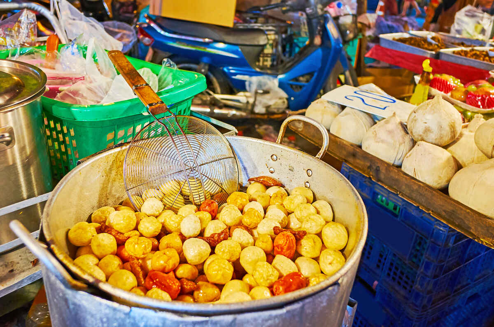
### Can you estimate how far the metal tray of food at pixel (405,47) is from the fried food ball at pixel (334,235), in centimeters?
approx. 135.9 cm

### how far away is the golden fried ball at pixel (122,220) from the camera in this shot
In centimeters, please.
approx. 70.1 cm

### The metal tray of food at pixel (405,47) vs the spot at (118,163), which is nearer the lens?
the spot at (118,163)

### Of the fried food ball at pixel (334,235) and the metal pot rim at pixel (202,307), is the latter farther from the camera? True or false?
false

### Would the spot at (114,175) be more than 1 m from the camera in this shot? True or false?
false

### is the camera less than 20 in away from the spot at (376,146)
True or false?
false

